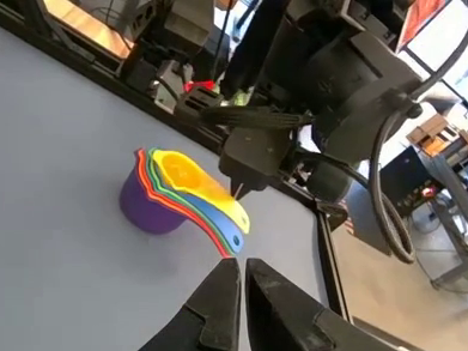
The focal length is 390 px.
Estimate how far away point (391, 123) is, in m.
0.272
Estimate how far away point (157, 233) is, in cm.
43.2
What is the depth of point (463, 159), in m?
3.486
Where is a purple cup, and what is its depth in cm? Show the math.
Location: (156, 219)
Endpoints: (126, 180), (167, 231)
Span in pixels = sqrt((167 - 126)**2 + (231 - 180)**2) = 65 px
True span ~ 7.1 cm
Depth = focal length * true span / span in pixels = 390 * 7.1 / 65 = 42.6 cm
